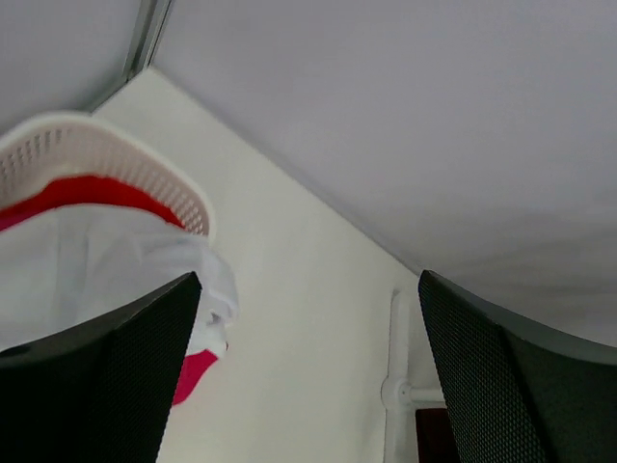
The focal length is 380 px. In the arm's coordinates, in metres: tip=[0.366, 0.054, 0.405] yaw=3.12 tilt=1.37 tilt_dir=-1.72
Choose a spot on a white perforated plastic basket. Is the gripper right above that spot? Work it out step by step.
White perforated plastic basket: pixel (54, 145)
Going straight down, the gripper lands at: (132, 372)
Offset right in the picture ≈ -0.141 m
Offset up in the picture ≈ 0.239 m
Picture right, in the arm's axes = (cos(yaw), sin(yaw)) = (cos(3.12), sin(3.12)) = (-1.000, 0.022)
Picture up, in the arm's axes = (-sin(yaw), cos(yaw)) = (-0.022, -1.000)
Move = offset right · picture right + offset up · picture up = -0.141 · (-1.000, 0.022) + 0.239 · (-0.022, -1.000) = (0.136, -0.242) m
Target = tip + move = (0.366, 0.054) + (0.136, -0.242) = (0.502, -0.188) m
Distance to move = √(0.136² + (-0.242)²) = 0.278 m
Lined up (within 0.02 m)? 0.278 ≥ 0.02, so no
